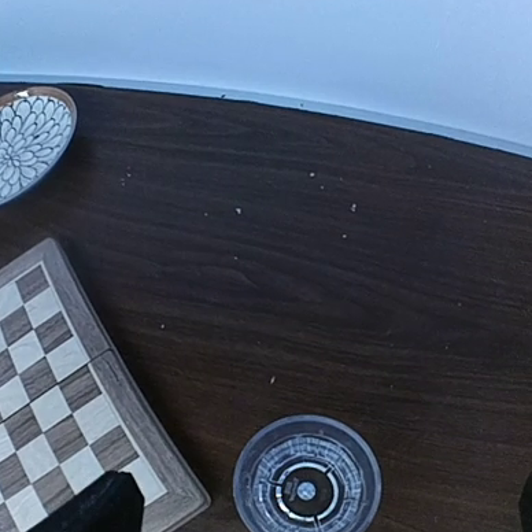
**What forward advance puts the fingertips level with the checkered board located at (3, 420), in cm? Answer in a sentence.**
The fingertips would come level with the checkered board after a forward move of 15.8 centimetres.

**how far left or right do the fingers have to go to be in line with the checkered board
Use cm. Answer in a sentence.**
Lining my fingers up with the checkered board takes a sideways move of 26.4 centimetres to the left.

